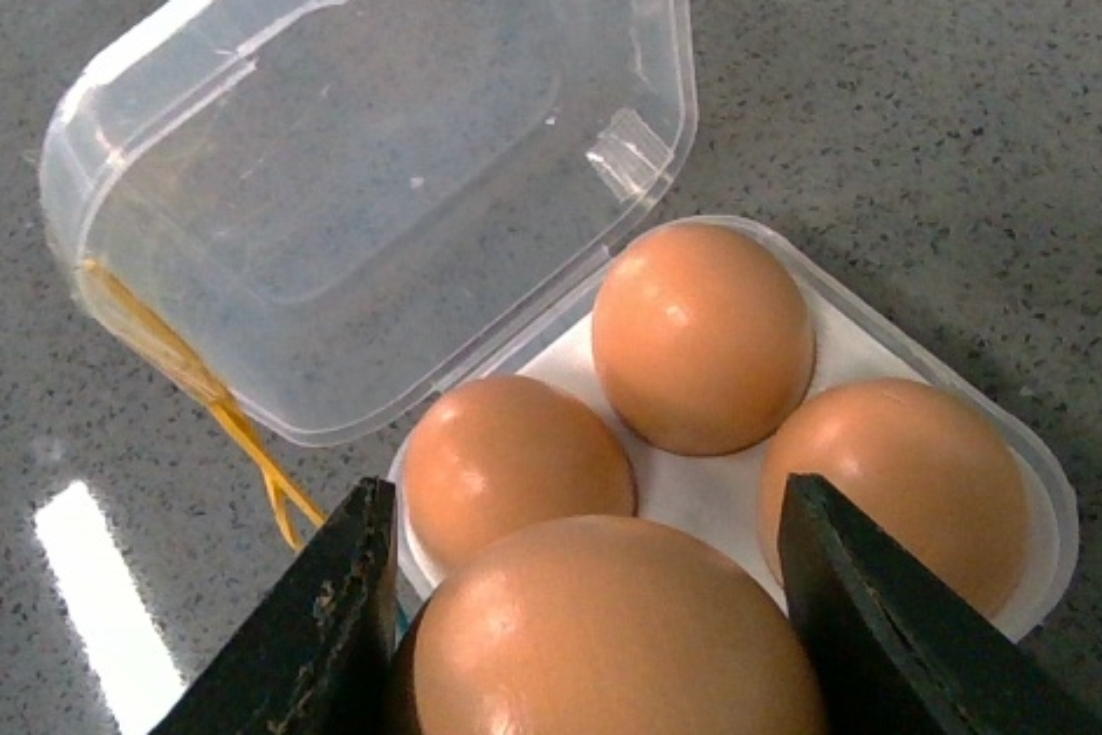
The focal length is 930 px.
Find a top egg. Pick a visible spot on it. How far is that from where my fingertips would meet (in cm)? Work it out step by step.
Where the fingertips would meet: pixel (564, 508), depth ≈ 10.0 cm
Top egg: pixel (705, 340), depth ≈ 16.7 cm
Ahead = object depth - fingertip depth = 16.7 - 10.0 = 6.7 cm
Right of the fingertips ≈ 3.0 cm
Down from the fingertips ≈ -1.5 cm
Distance = sqrt(ahead^2 + right^2 + down^2) = sqrt(6.7^2 + 3.0^2 + (-1.5)^2) = 7.5 cm
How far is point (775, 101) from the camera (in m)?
0.255
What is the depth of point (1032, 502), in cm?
14.7
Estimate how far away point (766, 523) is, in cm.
16.1
